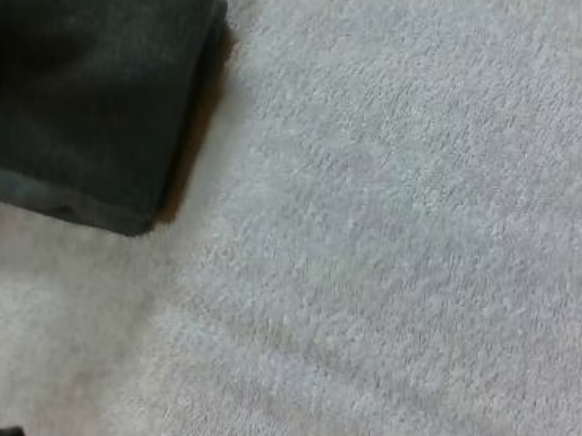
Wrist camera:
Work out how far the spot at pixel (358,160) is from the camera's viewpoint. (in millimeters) Roughly 479 millimeters.
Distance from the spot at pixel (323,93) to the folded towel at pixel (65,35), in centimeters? Close to 13.4 centimeters.
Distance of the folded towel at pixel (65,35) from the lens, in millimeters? 490 millimeters.
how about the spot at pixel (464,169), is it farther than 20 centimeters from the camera yes
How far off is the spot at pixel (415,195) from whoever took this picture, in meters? Estimated at 0.451 meters.
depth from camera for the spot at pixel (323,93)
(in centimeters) About 51.0 centimeters.
